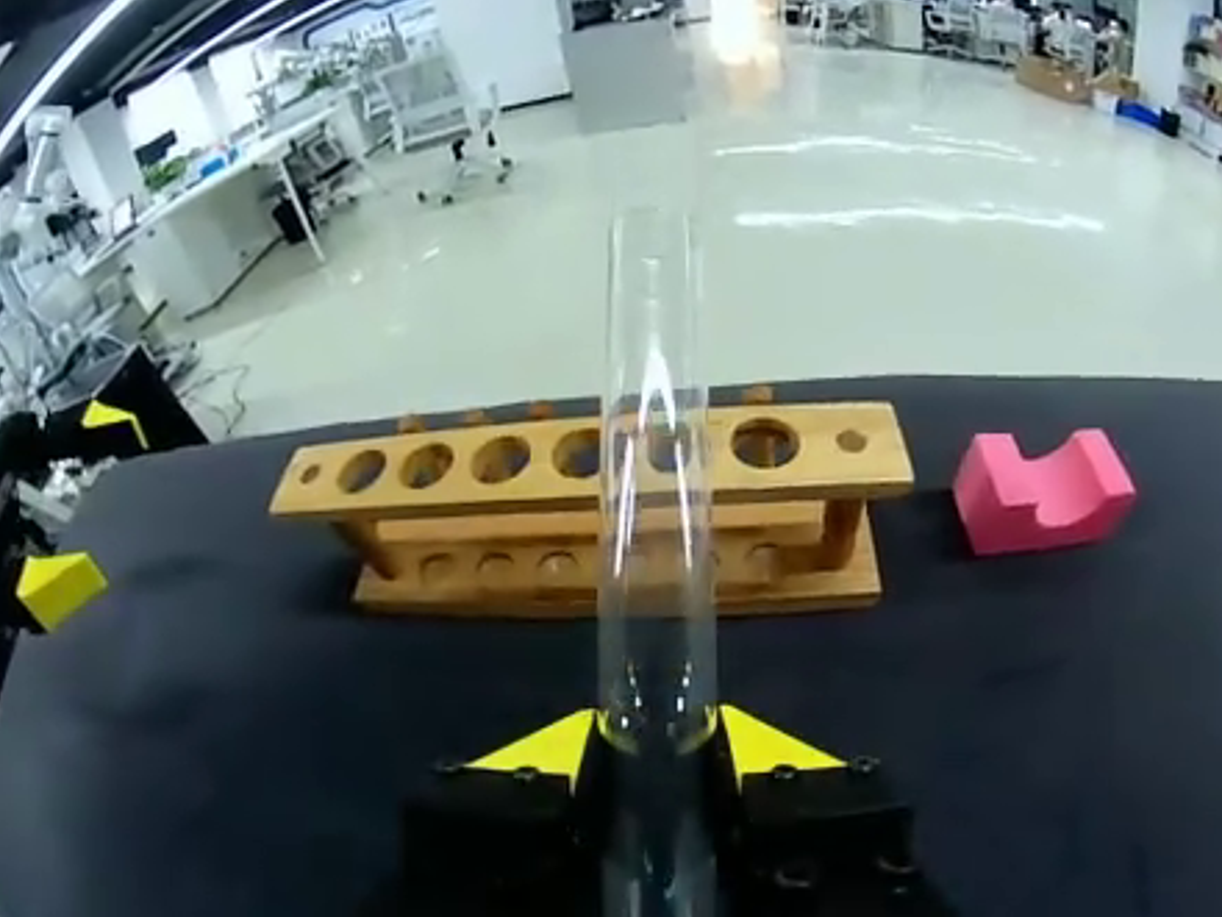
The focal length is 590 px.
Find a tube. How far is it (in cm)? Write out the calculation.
Location: (656, 590)
Edges: (601, 676), (715, 676)
Span in pixels = 715 - 601 = 114 px
Actual span ≈ 1.9 cm
Depth = focal length × actual span / span in pixels = 590 × 1.9 / 114 = 9.8 cm
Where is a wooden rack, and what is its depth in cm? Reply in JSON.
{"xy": [506, 501], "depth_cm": 18.5}
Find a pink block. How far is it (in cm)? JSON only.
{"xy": [1070, 496], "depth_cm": 22.8}
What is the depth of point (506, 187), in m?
2.778
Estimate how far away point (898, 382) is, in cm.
31.9
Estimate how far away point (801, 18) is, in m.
4.452
